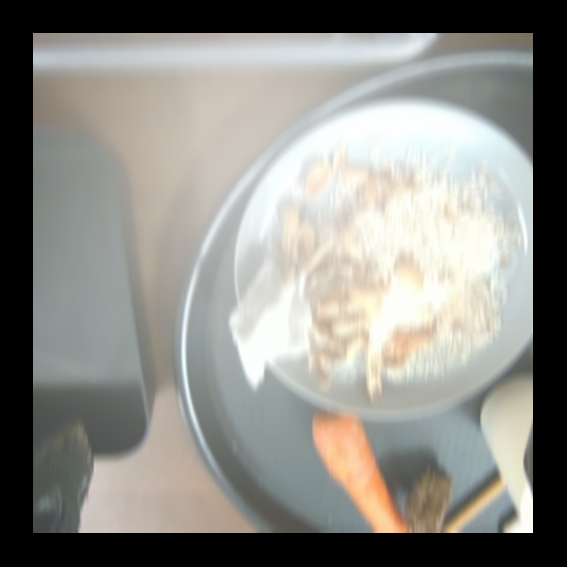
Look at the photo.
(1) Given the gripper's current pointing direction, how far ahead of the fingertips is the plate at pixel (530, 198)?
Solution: Moving straight along its axis, the tool tip reaches the level of the plate at pixel (530, 198) after 0.179 m.
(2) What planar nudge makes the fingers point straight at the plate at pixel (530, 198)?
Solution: In its own frame, the gripper should go toward the plate at pixel (530, 198) by 0.124 m to the right and 0.003 m up.
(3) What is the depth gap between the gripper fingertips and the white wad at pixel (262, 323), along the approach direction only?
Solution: The axial distance from the jaws to the white wad at pixel (262, 323) is 0.131 m.
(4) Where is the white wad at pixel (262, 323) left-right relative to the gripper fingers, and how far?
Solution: The lateral offset of the white wad at pixel (262, 323) from the gripper fingertips is 0.025 m to the left.
